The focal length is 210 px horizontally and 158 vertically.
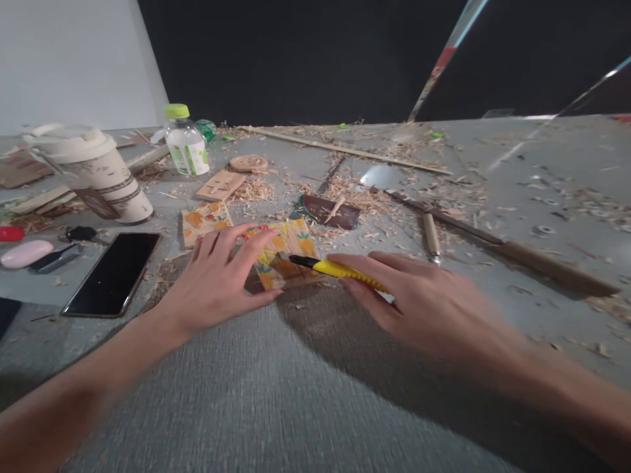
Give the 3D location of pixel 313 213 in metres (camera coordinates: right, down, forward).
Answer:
(-0.006, -0.054, 0.389)

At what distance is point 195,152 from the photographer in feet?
1.15

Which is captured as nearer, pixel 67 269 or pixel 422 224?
pixel 67 269

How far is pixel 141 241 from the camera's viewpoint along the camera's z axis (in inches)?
11.50

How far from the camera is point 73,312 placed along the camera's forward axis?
0.19 meters

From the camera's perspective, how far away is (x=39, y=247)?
0.21m

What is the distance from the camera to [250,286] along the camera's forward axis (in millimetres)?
272

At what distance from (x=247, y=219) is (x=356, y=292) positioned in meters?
0.23

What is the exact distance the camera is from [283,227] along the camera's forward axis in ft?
0.89

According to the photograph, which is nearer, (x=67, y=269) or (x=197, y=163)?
(x=67, y=269)

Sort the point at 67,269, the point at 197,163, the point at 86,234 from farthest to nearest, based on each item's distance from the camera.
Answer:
the point at 197,163, the point at 86,234, the point at 67,269

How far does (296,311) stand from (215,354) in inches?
4.34

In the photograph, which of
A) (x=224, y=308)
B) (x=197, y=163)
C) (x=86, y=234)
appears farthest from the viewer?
(x=197, y=163)

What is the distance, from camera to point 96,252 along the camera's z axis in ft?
0.81

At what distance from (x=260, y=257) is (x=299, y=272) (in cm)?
5.6

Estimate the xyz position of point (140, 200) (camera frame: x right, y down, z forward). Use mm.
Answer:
(-279, -80, 274)

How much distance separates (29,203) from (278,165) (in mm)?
541

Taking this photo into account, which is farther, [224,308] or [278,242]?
[278,242]

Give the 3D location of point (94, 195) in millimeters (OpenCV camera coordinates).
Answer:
(-293, -75, 209)

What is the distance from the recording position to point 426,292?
196 millimetres

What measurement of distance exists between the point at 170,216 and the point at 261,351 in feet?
1.02

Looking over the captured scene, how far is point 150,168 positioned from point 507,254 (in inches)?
27.63

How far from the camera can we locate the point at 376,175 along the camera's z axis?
0.52 metres
